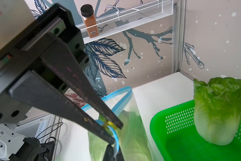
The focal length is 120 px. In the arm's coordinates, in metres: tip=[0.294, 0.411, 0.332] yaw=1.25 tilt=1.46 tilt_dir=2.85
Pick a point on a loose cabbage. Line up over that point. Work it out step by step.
Loose cabbage: pixel (222, 110)
Spot straight below the gripper: (112, 150)
Error right in the image ≈ 0.244 m
Error up in the image ≈ 0.161 m
Image right, in the arm's axes = (cos(yaw), sin(yaw)) = (cos(1.25), sin(1.25)) = (0.315, 0.949)
Image up, in the arm's axes = (-sin(yaw), cos(yaw)) = (-0.949, 0.315)
Move = error right × image right + error up × image up = 0.244 × (0.315, 0.949) + 0.161 × (-0.949, 0.315) = (-0.076, 0.282) m
Goal = tip + move = (0.294, 0.411) + (-0.076, 0.282) = (0.218, 0.693) m
Length of the move = √((-0.076)² + 0.282²) = 0.292 m
Lined up to begin with (within 0.02 m)? 0.292 ≥ 0.02, so no
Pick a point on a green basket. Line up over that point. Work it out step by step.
Green basket: pixel (177, 123)
Spot straight below the gripper: (112, 150)
Error right in the image ≈ 0.168 m
Error up in the image ≈ 0.215 m
Image right, in the arm's axes = (cos(yaw), sin(yaw)) = (cos(1.25), sin(1.25)) = (0.315, 0.949)
Image up, in the arm's axes = (-sin(yaw), cos(yaw)) = (-0.949, 0.315)
Move = error right × image right + error up × image up = 0.168 × (0.315, 0.949) + 0.215 × (-0.949, 0.315) = (-0.151, 0.227) m
Goal = tip + move = (0.294, 0.411) + (-0.151, 0.227) = (0.143, 0.638) m
Length of the move = √((-0.151)² + 0.227²) = 0.273 m
Lined up to begin with (within 0.02 m)? 0.273 ≥ 0.02, so no
